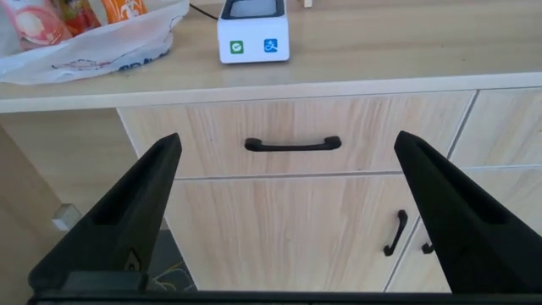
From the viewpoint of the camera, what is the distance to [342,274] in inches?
25.83

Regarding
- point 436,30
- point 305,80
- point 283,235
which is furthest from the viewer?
point 283,235

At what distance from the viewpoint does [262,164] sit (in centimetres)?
42.9

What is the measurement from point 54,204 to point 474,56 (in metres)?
1.502

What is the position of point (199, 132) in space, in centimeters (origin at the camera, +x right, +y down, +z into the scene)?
(-9.8, -2.9, 38.6)

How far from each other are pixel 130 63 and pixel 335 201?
1.292 feet

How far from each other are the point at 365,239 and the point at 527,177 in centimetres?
29.4

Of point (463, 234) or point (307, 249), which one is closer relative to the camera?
point (463, 234)

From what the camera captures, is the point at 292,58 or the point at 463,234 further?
the point at 292,58

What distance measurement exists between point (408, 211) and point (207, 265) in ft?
1.451

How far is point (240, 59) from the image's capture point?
384 mm

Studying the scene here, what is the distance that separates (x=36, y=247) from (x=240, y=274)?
0.983 metres

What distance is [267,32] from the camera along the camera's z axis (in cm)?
36.6

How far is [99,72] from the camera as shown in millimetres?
383

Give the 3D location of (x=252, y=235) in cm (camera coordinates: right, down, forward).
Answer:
(-3.4, 16.6, 55.8)

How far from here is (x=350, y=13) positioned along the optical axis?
55.7 cm

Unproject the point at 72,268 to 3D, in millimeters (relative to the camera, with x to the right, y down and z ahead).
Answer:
(-44, 26, 62)

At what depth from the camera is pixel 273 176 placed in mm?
448

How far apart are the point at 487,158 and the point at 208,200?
460mm

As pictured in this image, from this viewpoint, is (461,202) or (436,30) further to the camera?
(436,30)

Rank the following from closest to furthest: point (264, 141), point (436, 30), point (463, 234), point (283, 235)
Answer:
point (463, 234) → point (264, 141) → point (436, 30) → point (283, 235)

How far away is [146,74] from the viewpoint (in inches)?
15.19

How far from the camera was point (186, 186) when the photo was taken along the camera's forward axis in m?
0.460
